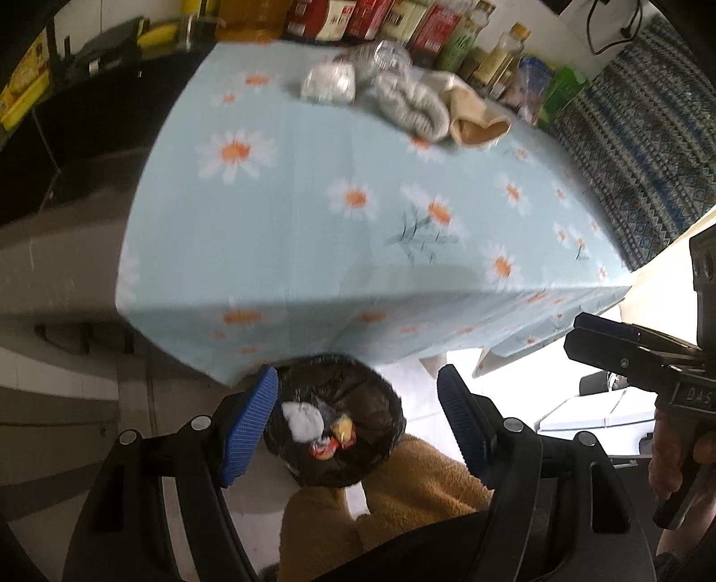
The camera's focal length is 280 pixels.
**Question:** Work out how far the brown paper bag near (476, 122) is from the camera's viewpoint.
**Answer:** ~23.0 centimetres.

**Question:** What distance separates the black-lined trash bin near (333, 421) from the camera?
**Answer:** ~54.2 centimetres.

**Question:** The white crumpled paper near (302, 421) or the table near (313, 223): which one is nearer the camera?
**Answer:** The table.

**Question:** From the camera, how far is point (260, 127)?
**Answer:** ~19.4 centimetres.

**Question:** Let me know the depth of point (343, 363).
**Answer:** ~49.8 centimetres.

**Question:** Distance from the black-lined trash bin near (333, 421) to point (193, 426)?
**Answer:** ~52.2 centimetres.

